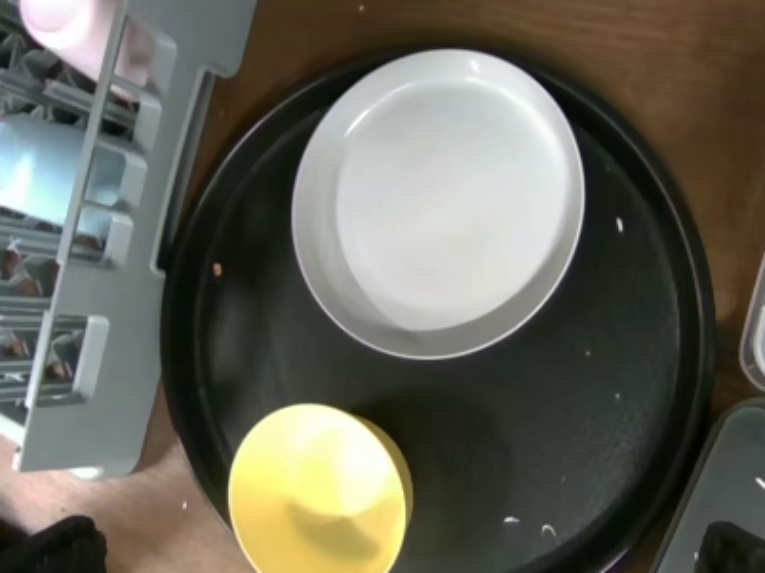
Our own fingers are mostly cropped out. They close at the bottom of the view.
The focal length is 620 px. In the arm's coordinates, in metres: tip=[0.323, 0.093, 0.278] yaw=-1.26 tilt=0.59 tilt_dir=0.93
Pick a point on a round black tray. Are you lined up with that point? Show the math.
Round black tray: at (543, 425)
Going straight down, the gripper lands at: (574, 403)
Error right in the image ≈ -0.018 m
Error up in the image ≈ -0.013 m
Image right, in the arm's axes = (cos(yaw), sin(yaw)) = (cos(-1.26), sin(-1.26)) = (0.306, -0.952)
Image up, in the arm's axes = (-sin(yaw), cos(yaw)) = (0.952, 0.306)
Move = error right * image right + error up * image up = -0.018 * (0.306, -0.952) + (-0.013) * (0.952, 0.306) = (-0.018, 0.013) m
New position = tip + move = (0.323, 0.093) + (-0.018, 0.013) = (0.305, 0.106) m
Length of the move = sqrt((-0.018)^2 + 0.013^2) = 0.022 m
Lined up (within 0.02 m)? 0.022 >= 0.02, so no
